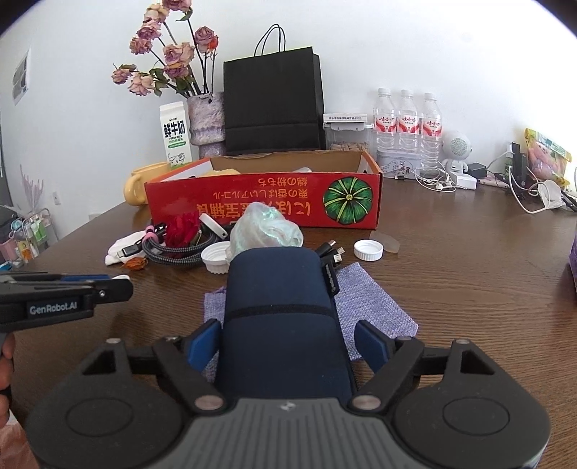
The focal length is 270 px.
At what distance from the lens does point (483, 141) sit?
0.557 metres

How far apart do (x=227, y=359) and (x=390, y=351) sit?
0.071 metres

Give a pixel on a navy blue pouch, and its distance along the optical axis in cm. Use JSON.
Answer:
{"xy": [281, 314], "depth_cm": 13.0}

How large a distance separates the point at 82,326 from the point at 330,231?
29.6cm

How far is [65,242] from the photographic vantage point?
0.390m

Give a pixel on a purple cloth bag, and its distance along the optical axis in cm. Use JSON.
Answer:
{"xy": [371, 302], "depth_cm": 20.0}

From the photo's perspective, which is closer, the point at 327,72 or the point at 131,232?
the point at 131,232

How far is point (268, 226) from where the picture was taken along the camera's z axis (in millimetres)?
215

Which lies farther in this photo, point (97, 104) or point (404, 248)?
point (97, 104)

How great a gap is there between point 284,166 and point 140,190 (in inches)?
12.25

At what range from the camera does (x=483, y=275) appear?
22.3 cm

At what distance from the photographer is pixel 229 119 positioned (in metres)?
0.636

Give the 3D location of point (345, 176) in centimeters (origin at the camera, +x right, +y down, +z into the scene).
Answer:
(6.5, -9.6, 29.3)

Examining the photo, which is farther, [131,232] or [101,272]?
[131,232]

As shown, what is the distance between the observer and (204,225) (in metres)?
0.294

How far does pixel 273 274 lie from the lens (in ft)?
0.502

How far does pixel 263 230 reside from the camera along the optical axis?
0.697 feet

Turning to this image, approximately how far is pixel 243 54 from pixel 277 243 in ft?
2.412

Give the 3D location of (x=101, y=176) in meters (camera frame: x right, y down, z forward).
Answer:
(-0.877, -0.393, 0.986)
